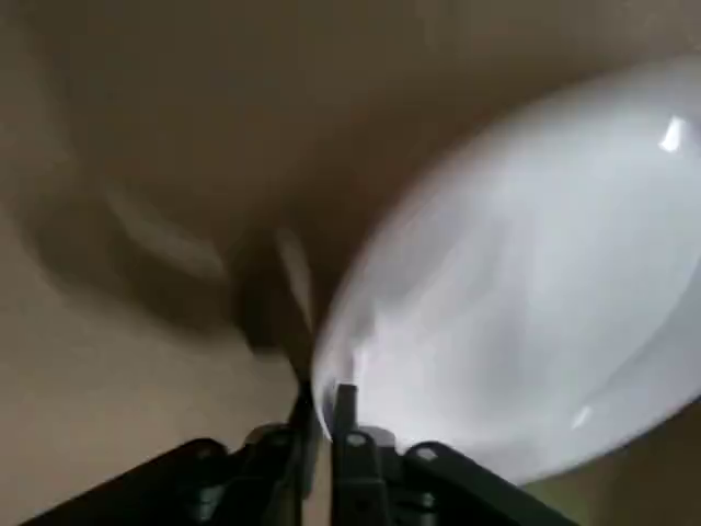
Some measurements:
So how far is point [550, 491] from point [481, 195], in mm? Answer in a sentence.

A straight line from point [550, 491] to point [481, 195] would be 258 mm long.

What's the camera's distance to point [546, 462], in mm? Answer in a sentence.

Point [546, 462] sits 219 mm from the camera.

Can you see whether point [392, 310] or point [303, 148] is farther from the camera? Answer in a sentence.

Depth comparison of point [392, 310] and point [303, 148]: the farther is point [392, 310].

Which is the closer of the two, point [284, 107] or point [196, 353]? Answer in a sentence.

The nearer to the camera, of point [284, 107] and point [196, 353], is point [284, 107].

